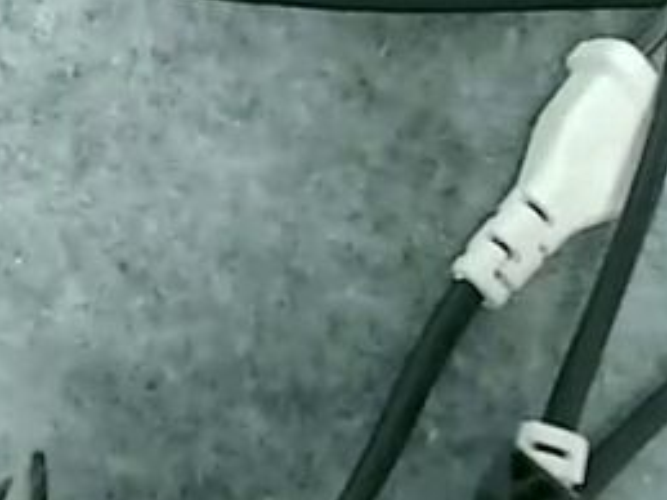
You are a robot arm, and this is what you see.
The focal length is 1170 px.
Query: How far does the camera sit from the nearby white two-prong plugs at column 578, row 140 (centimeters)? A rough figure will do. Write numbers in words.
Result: fifteen centimetres
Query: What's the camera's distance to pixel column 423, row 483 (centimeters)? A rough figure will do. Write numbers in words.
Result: fifteen centimetres
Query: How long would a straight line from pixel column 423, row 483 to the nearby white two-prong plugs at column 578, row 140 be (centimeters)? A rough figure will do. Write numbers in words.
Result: five centimetres
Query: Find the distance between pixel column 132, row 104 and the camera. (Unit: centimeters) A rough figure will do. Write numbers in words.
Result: fourteen centimetres
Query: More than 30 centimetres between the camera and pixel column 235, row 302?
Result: no
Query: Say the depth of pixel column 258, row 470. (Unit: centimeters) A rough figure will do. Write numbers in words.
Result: fourteen centimetres
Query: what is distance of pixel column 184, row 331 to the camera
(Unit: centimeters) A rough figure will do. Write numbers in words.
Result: fourteen centimetres
